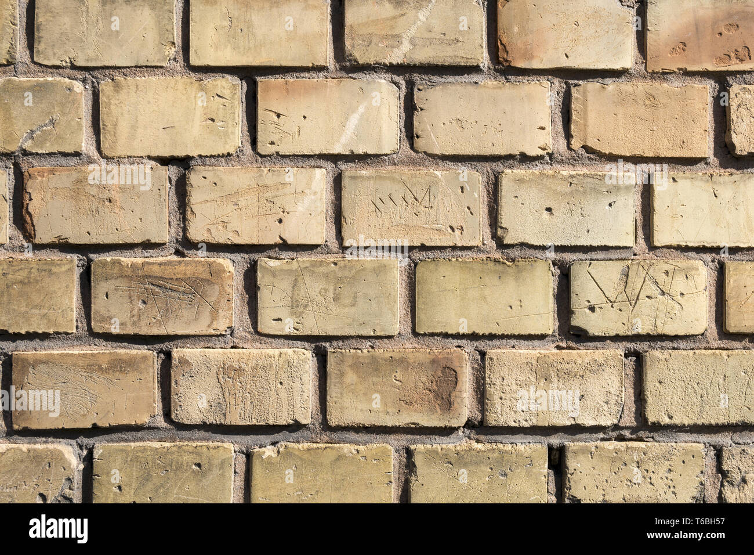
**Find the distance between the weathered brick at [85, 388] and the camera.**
Its depth is about 56 cm.

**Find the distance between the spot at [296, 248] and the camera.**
Its depth is about 56 cm.

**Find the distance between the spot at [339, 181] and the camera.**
Its depth is about 56 cm.

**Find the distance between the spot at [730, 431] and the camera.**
Its depth is about 57 cm.

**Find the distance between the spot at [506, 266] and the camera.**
Its depth is about 56 cm.

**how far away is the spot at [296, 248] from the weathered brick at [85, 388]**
I'd say 22 cm.

